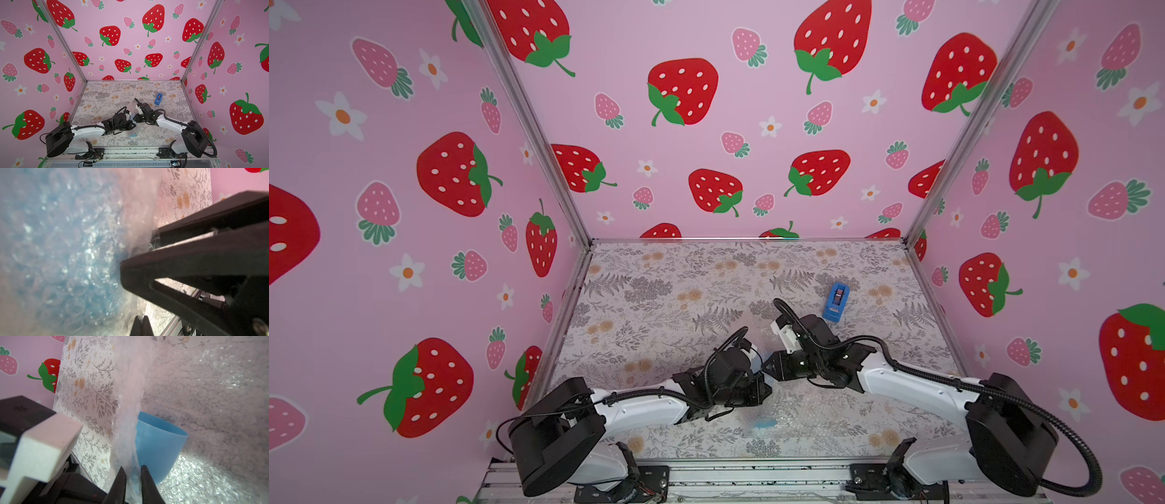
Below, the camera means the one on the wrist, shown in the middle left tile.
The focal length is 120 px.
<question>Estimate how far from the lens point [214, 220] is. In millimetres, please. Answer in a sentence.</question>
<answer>Measured from the camera, point [214, 220] is 65 mm away.</answer>
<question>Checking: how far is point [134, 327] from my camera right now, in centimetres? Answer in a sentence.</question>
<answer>The depth of point [134, 327] is 7.3 cm.</answer>
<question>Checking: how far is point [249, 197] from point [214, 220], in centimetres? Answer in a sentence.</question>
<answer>The Euclidean distance from point [249, 197] to point [214, 220] measures 1.9 cm.</answer>
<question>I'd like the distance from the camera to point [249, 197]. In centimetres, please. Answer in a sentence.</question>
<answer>Point [249, 197] has a depth from the camera of 5.8 cm.</answer>
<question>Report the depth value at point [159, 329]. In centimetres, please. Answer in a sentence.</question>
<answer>Measured from the camera, point [159, 329] is 22.1 cm away.</answer>
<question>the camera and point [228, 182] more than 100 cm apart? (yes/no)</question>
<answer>No.</answer>
